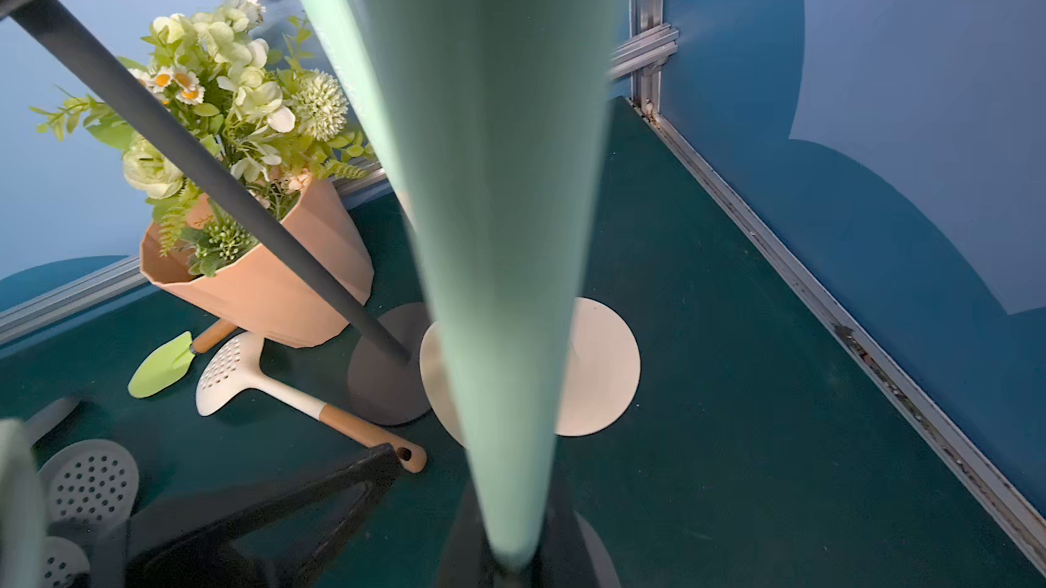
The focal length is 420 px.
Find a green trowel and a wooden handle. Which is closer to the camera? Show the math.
Green trowel: pixel (168, 362), depth ≈ 57.9 cm
Wooden handle: pixel (359, 429), depth ≈ 43.1 cm
Comparison: 43.1 < 57.9
Closer to the camera: wooden handle
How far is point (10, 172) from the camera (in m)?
0.522
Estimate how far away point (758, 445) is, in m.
0.354
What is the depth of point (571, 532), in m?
0.072
